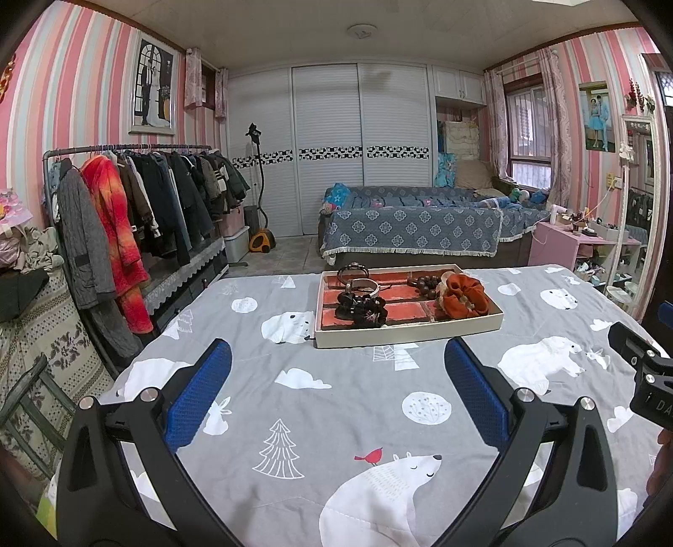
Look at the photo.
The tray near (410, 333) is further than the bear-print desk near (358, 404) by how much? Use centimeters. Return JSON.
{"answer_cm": 9.8}
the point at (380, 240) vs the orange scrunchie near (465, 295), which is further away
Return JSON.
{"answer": "point at (380, 240)"}
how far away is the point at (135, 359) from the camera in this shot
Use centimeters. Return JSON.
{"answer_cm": 34.1}
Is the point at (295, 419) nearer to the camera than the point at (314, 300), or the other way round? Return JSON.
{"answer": "point at (295, 419)"}
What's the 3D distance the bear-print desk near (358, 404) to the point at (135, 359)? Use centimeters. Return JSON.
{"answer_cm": 39.0}
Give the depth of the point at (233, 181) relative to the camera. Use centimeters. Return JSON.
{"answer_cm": 239.6}
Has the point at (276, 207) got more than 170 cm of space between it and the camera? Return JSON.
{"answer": true}
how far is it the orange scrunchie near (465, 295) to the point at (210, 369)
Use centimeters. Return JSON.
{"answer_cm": 41.8}
